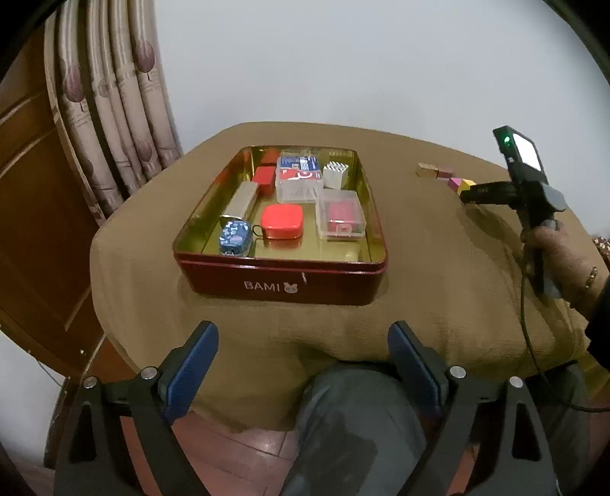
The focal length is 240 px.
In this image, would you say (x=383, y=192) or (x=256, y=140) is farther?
(x=256, y=140)

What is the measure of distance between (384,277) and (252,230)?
13.7 cm

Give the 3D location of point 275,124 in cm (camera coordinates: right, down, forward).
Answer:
(-7.6, -36.9, 56.6)

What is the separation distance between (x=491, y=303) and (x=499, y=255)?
0.288 ft

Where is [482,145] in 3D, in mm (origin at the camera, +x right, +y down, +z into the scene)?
(499, -316, 448)

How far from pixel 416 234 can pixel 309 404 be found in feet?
0.703

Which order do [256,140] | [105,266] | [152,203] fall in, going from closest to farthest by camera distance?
[105,266]
[152,203]
[256,140]

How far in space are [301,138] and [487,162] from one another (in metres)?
0.503

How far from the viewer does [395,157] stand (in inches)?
15.61

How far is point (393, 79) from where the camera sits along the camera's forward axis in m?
0.419

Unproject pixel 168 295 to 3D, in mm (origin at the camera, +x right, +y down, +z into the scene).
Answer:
(-132, 36, 201)

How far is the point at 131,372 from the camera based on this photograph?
0.583 meters

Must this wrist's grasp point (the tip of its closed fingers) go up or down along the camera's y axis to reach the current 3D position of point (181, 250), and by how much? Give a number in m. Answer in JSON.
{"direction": "up", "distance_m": 0.041}

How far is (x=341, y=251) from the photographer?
0.734 ft

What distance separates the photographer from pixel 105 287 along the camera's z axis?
248 mm

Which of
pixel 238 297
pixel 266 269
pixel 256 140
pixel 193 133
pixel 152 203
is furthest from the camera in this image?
pixel 193 133

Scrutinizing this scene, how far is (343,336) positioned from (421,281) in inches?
3.70

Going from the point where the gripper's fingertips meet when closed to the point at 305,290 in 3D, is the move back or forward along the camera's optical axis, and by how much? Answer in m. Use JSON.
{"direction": "forward", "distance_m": 0.038}

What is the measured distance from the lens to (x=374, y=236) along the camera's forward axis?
0.193 m

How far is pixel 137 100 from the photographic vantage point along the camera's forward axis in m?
0.469

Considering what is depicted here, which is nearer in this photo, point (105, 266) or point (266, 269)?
point (266, 269)

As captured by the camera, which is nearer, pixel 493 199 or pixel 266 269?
pixel 266 269

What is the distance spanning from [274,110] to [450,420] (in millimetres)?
712

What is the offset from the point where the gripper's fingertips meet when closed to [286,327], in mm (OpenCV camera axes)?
(-12, 18, 45)

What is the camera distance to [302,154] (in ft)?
1.002

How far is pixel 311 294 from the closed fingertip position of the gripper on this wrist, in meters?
0.043

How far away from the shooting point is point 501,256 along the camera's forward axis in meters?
0.216
